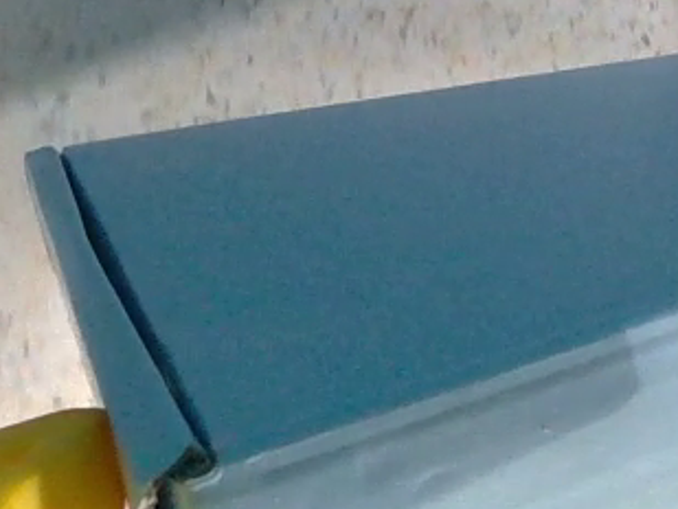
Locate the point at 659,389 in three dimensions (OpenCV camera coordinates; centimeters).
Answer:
(3.8, 1.6, 10.0)

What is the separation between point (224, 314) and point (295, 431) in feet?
0.081

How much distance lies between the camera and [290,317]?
10.1 centimetres

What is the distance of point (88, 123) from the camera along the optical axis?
212 millimetres

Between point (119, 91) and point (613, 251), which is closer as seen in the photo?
point (613, 251)

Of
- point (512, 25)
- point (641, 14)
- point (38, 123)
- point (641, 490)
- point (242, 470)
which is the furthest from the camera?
point (641, 14)

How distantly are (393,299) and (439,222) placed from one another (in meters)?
0.025

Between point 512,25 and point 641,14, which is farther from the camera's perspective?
point 641,14

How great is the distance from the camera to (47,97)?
20.7 cm

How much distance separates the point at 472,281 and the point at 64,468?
0.165 feet

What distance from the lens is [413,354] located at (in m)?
0.092

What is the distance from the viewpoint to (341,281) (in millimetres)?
109

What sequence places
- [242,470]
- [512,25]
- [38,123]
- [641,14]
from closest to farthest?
[242,470]
[38,123]
[512,25]
[641,14]

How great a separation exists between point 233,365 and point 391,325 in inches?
0.71

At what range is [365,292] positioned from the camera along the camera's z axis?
0.346 ft

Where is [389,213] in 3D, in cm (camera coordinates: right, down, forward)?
(0.8, -0.6, 12.9)

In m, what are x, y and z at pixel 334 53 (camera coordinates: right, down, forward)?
(-0.001, -0.056, 0.237)

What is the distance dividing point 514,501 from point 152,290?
50 mm

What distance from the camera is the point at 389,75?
24.6 cm

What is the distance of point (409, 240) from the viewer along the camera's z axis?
0.393 ft

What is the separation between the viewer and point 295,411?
84 millimetres

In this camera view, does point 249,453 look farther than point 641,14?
No
